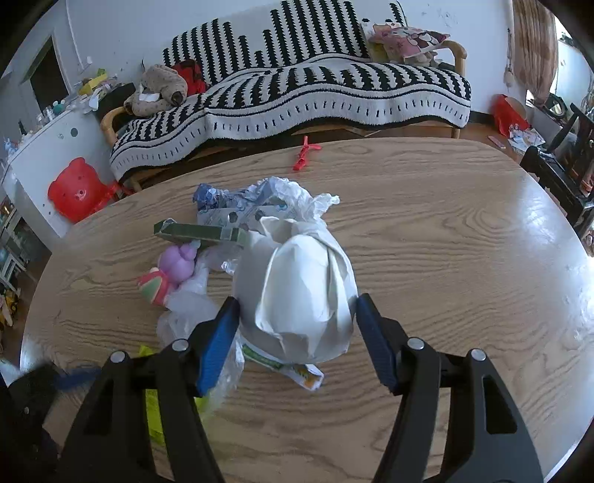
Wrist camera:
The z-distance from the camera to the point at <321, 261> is 3.9 in.
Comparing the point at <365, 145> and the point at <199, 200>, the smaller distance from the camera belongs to the point at <199, 200>.
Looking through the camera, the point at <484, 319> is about 5.3 in away.
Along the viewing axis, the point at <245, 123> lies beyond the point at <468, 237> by 20.4 in.
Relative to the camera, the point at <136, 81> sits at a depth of 38.5 in.
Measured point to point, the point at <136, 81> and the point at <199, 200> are 65.2 in apart.
